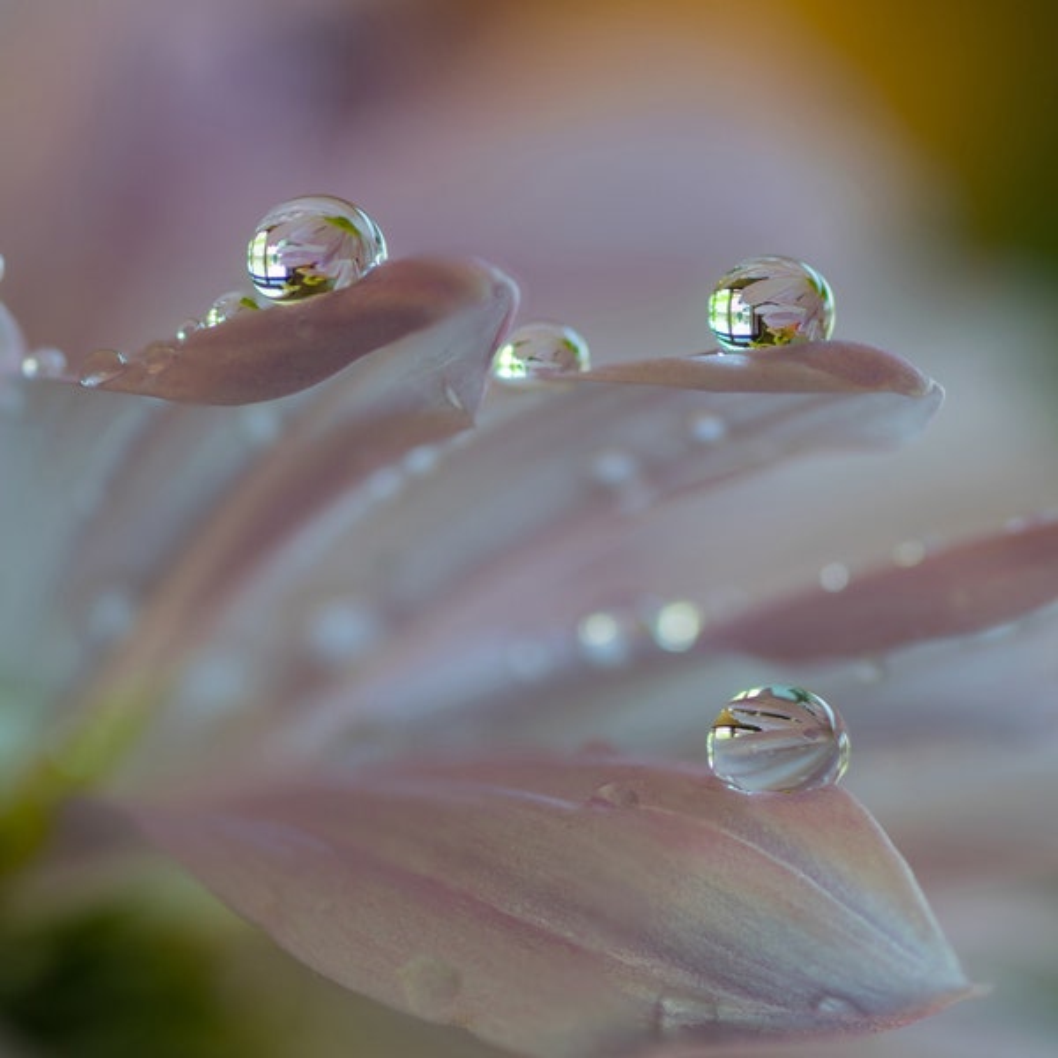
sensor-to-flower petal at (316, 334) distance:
5.0 cm
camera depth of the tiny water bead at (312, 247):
5.3 cm
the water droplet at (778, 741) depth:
5.0 cm
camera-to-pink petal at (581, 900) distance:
4.9 cm
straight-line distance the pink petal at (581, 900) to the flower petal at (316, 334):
1.1 cm
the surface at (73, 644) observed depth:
7.1 cm
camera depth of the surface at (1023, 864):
6.4 cm
